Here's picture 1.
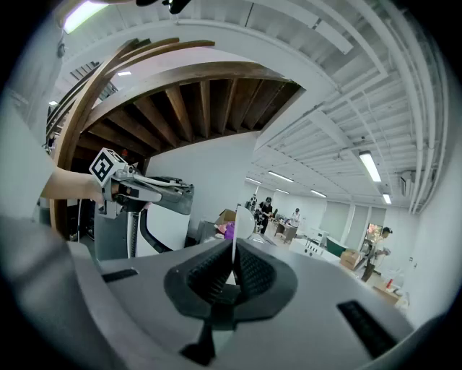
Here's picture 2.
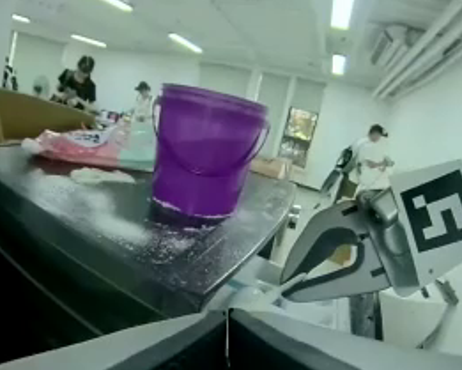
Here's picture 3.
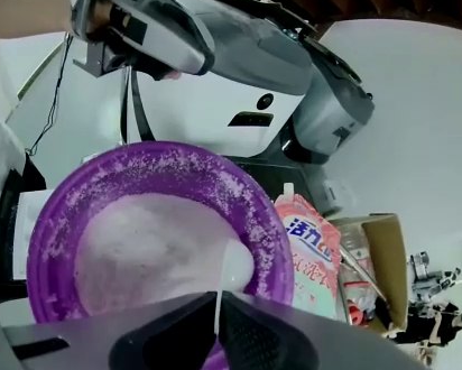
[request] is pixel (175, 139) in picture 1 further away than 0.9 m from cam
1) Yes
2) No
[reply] 1) Yes
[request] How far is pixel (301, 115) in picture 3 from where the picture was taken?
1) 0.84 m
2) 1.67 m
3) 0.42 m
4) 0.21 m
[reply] 1) 0.84 m
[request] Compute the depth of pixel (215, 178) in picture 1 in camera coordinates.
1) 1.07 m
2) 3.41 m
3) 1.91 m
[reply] 3) 1.91 m
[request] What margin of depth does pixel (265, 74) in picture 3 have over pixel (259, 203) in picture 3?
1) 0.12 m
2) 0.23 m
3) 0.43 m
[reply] 2) 0.23 m
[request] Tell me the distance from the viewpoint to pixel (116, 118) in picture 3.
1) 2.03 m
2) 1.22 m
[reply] 2) 1.22 m
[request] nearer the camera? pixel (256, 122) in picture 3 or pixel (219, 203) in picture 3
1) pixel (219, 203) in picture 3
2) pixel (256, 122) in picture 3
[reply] 1) pixel (219, 203) in picture 3
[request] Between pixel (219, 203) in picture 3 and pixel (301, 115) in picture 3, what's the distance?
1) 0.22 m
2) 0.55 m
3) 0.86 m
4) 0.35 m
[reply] 3) 0.86 m
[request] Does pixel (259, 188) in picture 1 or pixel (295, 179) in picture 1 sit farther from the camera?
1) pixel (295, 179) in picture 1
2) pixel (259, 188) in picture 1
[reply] 2) pixel (259, 188) in picture 1
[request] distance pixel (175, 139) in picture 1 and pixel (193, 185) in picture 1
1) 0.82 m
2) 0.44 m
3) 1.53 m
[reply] 1) 0.82 m
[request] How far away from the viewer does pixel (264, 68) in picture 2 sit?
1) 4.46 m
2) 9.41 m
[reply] 1) 4.46 m
